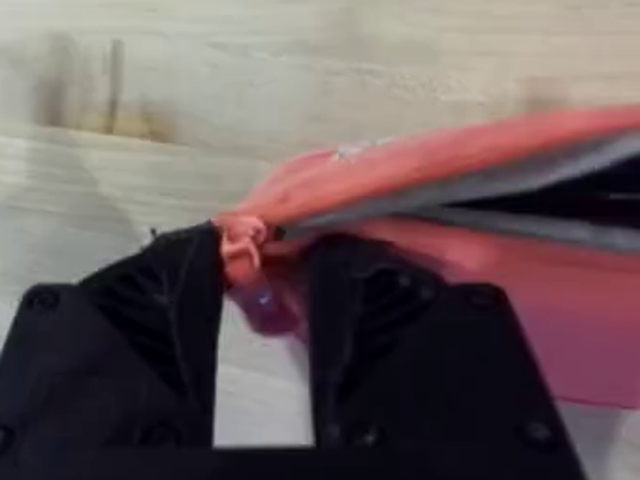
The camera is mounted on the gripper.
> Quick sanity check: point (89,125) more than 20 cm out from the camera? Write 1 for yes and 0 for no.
1
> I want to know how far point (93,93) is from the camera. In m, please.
0.322 m
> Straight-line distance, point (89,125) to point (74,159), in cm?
1.8 cm
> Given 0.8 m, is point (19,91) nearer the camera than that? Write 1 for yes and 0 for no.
1
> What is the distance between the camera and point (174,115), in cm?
31.0 cm
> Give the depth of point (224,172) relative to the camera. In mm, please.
303 mm
